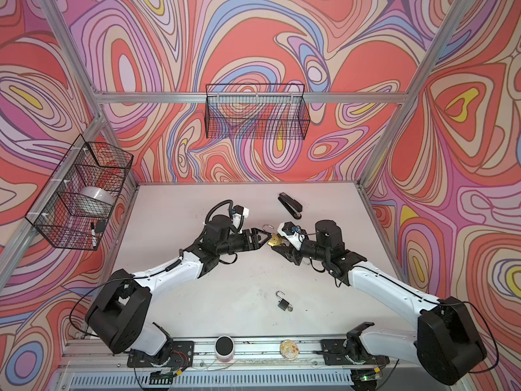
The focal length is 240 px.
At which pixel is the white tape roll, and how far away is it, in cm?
(97, 201), 70.8 cm
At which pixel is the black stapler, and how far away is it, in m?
(295, 208), 1.084 m
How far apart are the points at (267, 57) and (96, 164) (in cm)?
74.2
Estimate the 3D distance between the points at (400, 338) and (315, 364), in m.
0.302
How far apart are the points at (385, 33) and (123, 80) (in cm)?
93.3
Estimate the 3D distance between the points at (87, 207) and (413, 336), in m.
0.908
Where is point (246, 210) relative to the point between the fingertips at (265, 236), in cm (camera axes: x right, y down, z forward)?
-6.7, -8.7, -2.6
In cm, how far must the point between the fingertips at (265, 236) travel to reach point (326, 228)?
21.5
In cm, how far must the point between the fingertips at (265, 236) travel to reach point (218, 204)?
24.7
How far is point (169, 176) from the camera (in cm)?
125.1
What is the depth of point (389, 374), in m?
0.701
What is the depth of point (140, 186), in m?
1.249
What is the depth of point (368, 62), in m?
0.868
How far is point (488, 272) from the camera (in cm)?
64.0
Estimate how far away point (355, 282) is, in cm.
58.7
